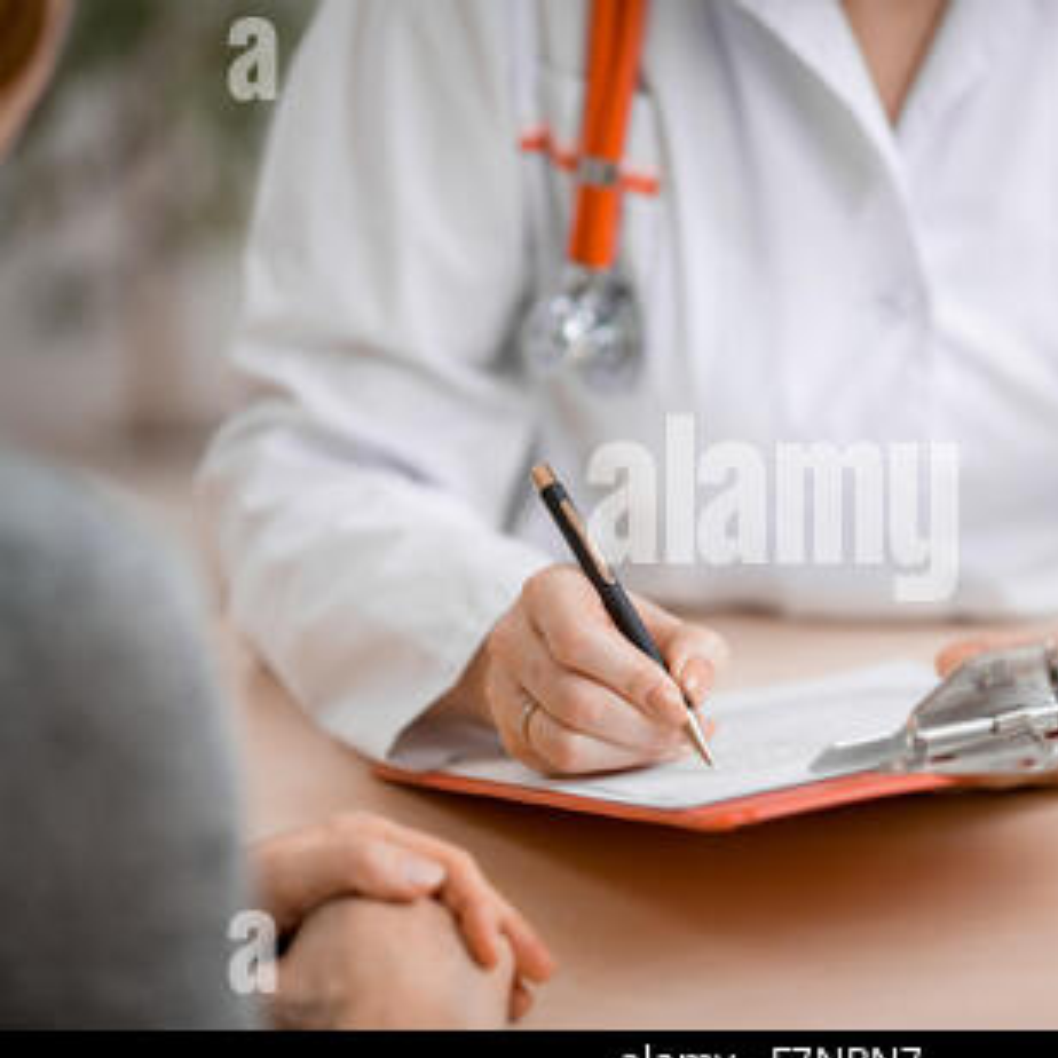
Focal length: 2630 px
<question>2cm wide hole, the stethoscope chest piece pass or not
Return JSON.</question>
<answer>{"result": false}</answer>
